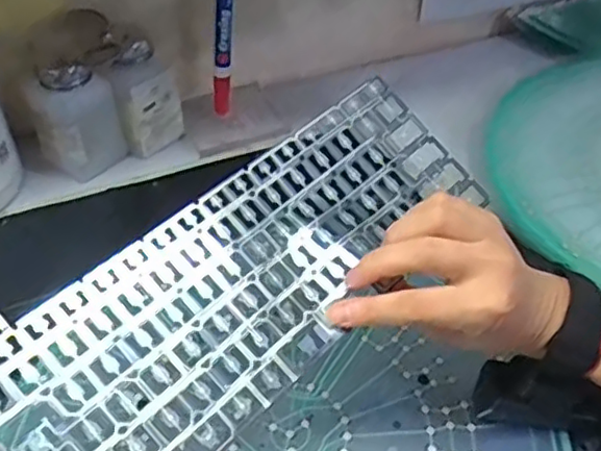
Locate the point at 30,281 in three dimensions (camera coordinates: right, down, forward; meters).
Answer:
(-0.224, 0.047, 0.575)

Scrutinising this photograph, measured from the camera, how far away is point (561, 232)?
0.500m

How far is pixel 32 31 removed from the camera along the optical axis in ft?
1.843

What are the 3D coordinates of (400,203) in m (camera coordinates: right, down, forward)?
(0.059, -0.013, 0.394)

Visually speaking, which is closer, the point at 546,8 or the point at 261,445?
the point at 261,445

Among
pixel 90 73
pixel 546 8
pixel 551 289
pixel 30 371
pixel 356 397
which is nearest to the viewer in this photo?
pixel 30 371

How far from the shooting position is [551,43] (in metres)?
0.713

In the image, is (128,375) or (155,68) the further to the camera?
(155,68)

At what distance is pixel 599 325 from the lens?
1.240 ft

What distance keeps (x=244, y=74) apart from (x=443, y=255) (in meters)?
0.427

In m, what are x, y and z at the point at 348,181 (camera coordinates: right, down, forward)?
(0.028, -0.026, 0.395)

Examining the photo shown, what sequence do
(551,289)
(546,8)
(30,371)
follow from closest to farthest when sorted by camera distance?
1. (30,371)
2. (551,289)
3. (546,8)

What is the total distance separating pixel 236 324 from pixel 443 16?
498 mm

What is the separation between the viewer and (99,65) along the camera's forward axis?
1.804 ft

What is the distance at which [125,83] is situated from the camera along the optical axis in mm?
555

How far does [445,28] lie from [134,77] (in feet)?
1.130

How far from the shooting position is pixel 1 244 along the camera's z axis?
0.556 meters

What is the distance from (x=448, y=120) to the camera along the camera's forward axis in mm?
699

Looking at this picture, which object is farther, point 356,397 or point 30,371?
point 356,397

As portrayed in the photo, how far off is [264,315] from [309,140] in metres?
0.109

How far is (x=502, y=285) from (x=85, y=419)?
8.15 inches

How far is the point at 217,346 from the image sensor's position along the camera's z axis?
0.337 metres

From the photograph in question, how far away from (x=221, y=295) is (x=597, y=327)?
214 mm
